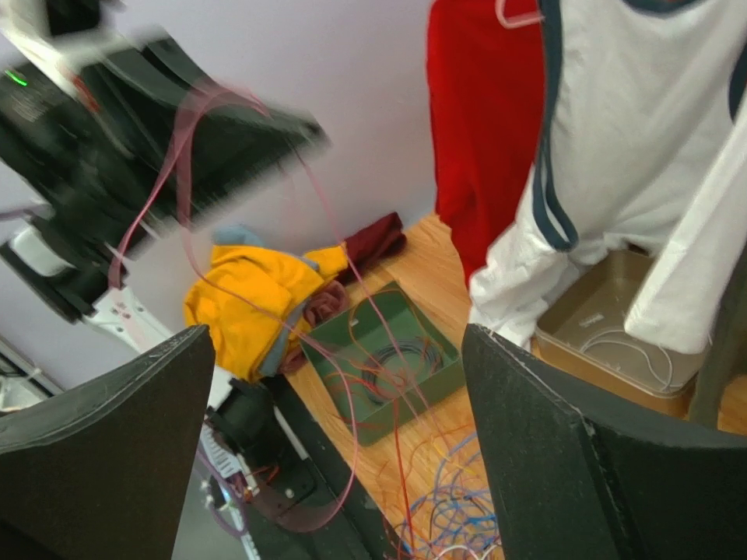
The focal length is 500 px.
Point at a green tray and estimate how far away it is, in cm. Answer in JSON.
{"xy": [432, 378], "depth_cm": 66.4}
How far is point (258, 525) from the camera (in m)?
0.664
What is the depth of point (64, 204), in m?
0.317
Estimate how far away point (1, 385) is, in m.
1.170
